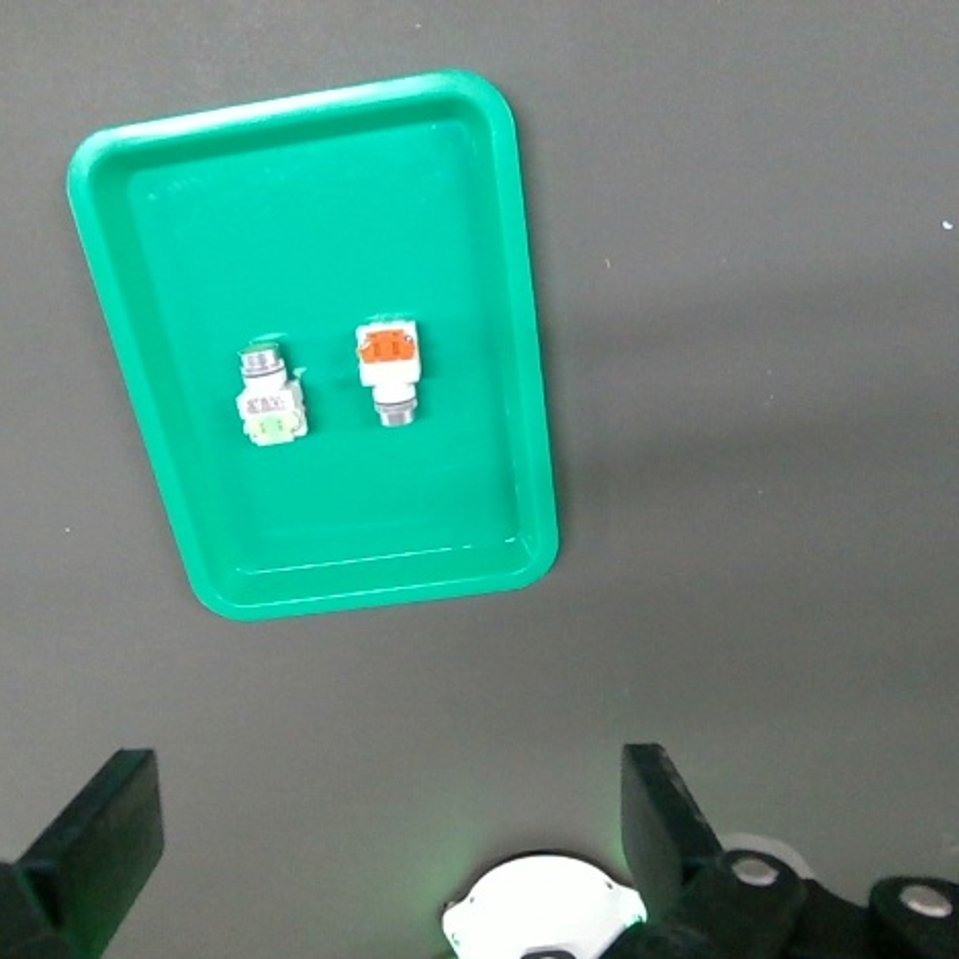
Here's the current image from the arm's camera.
Relative to the claw's center line in the wrist camera, how far up or down is the green tray at <299, 219> (cm)? Digits only. Positive means down.
Answer:
-20.6
The green tray at <299, 219>, left or right of the fingertips, and how much (cm)? Digits only. Use signs: + is right.
Answer:
-8.0
The green tray at <299, 219> — depth (cm)? Digits only.
Answer:
49.1
